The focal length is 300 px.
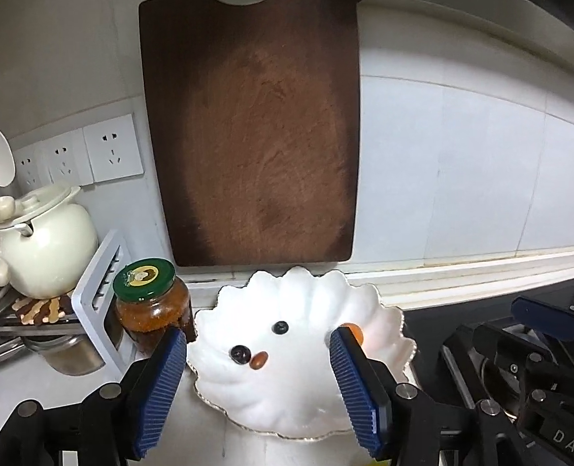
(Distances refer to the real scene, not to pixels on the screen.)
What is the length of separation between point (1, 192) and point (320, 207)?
0.567 m

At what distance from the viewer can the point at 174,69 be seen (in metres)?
0.313

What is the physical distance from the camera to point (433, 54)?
341mm

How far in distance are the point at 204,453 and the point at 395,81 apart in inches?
20.90

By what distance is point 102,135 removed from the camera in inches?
14.10

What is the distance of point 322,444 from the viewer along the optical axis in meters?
0.287

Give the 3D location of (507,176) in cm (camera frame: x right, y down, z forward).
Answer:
(40.3, -10.9, 43.9)

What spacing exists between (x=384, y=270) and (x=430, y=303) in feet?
0.353

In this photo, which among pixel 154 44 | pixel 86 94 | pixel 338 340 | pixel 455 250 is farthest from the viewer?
pixel 455 250

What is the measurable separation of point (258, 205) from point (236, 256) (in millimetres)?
87

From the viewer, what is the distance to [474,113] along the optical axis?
0.384 metres

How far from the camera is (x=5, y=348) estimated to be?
0.300 metres

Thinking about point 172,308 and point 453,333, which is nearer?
point 172,308

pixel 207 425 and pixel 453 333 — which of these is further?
pixel 453 333

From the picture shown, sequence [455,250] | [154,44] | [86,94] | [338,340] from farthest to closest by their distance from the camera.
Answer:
[455,250], [86,94], [154,44], [338,340]

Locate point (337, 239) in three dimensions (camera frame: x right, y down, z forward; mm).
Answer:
(73, 9, 433)

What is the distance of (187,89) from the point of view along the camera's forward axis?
327 mm

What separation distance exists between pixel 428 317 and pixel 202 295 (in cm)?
38.7

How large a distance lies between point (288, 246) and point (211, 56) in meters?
0.279

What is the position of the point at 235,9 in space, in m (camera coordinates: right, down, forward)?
(-0.052, -0.267, 0.284)

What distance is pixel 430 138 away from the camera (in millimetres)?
403

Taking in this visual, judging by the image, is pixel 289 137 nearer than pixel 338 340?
No

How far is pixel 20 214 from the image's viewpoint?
10.28 inches
